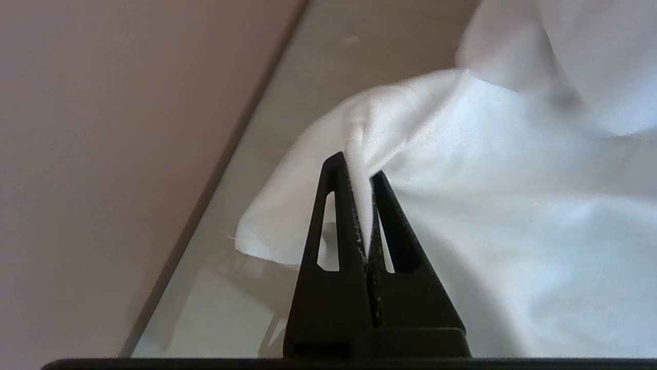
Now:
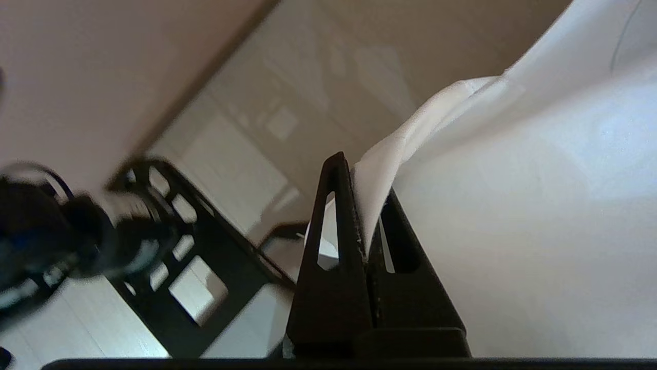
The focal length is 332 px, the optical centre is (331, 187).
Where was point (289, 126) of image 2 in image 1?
[255, 269]
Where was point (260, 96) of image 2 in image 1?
[225, 250]
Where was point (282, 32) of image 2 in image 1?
[229, 192]
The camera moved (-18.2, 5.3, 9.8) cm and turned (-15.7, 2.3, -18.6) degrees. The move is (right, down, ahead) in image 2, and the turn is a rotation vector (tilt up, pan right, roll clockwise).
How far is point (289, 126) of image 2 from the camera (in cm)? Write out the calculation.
In image 1: (255, 269)
Lens distortion: small
Corrected for the turn = (255, 269) rotated by (15.7, -2.3, 18.6) degrees = (235, 148)
Parallax in x = 235 - 289 = -54 px
Pixels from centre = 235 - 331 = -96 px
Depth = (focal length * move right - pixels from centre * move ahead) / parallax = (332 * (-18.2) - (-96) * 9.8) / (-54) = (-6042.4 - (-940.8)) / (-54) = -5101.6 / (-54) = 94.5 cm
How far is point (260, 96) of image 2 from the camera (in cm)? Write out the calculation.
In image 1: (225, 250)
Lens distortion: small
Corrected for the turn = (225, 250) rotated by (15.7, -2.3, 18.6) degrees = (210, 120)
Parallax in x = 210 - 260 = -50 px
Pixels from centre = 210 - 331 = -121 px
Depth = (focal length * move right - pixels from centre * move ahead) / parallax = (332 * (-18.2) - (-121) * 9.8) / (-50) = (-6042.4 - (-1185.8)) / (-50) = -4856.6 / (-50) = 97.1 cm
